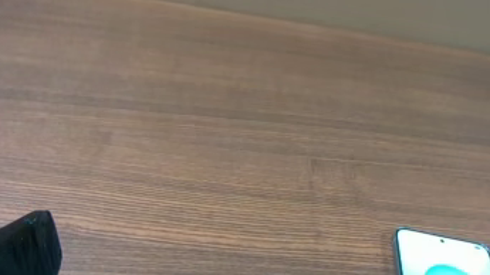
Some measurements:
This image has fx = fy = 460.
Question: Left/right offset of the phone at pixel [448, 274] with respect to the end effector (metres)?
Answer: Right: 0.110 m

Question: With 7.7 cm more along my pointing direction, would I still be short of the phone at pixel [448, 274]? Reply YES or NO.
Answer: YES

